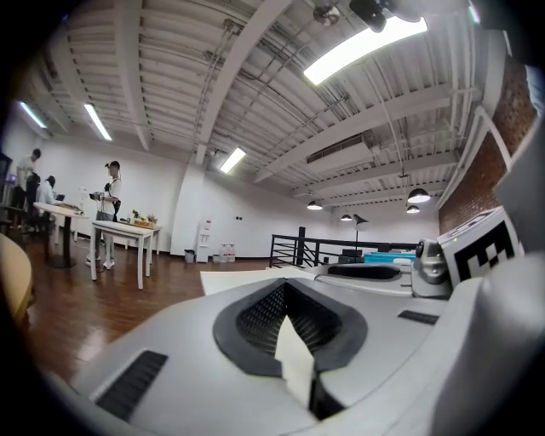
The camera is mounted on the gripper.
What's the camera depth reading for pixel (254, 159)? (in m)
3.42

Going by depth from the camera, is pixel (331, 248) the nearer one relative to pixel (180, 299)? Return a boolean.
False

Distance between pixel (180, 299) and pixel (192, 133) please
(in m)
3.22

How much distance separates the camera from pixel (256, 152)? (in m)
3.06

